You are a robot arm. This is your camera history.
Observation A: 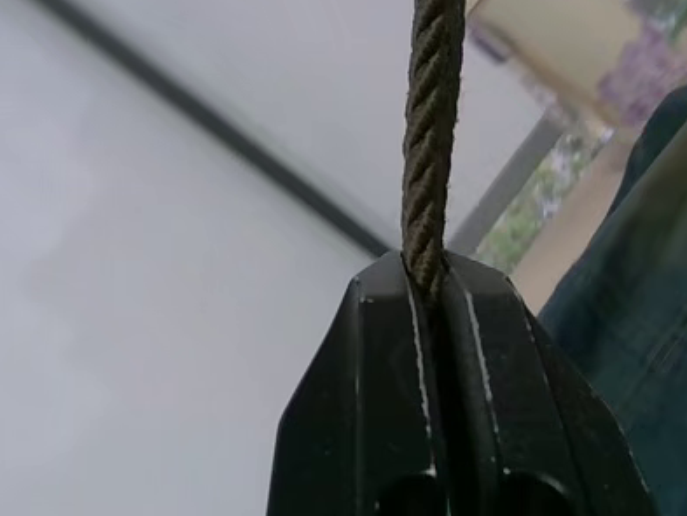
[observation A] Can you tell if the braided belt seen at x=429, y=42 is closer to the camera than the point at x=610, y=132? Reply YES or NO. YES
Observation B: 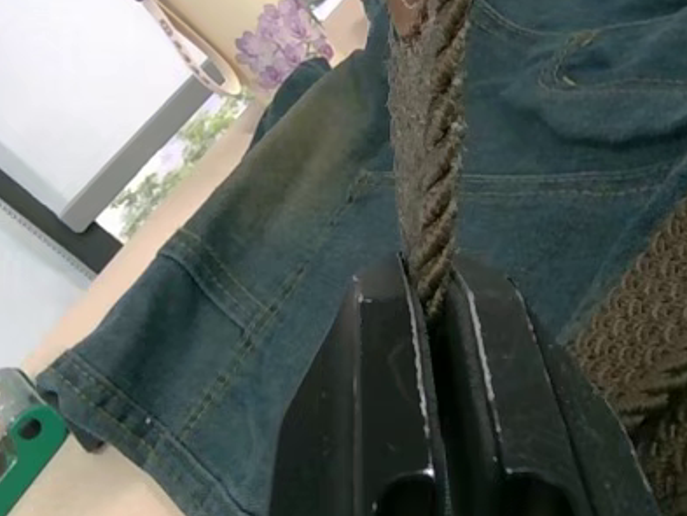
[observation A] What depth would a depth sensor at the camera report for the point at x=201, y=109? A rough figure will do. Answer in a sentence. From the lens, the point at x=201, y=109 is about 732 mm away.
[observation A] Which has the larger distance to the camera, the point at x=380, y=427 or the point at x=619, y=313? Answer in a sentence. Depth comparison of the point at x=380, y=427 and the point at x=619, y=313: the farther is the point at x=619, y=313.
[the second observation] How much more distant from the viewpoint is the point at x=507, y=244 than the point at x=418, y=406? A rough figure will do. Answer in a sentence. The depth gap between the point at x=418, y=406 and the farther point at x=507, y=244 is 159 mm.
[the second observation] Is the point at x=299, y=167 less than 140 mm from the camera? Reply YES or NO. NO
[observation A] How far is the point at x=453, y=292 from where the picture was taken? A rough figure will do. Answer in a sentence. Looking through the camera, the point at x=453, y=292 is about 81 mm away.
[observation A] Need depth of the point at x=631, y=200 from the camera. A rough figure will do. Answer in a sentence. The z-distance from the camera to the point at x=631, y=200 is 367 mm.
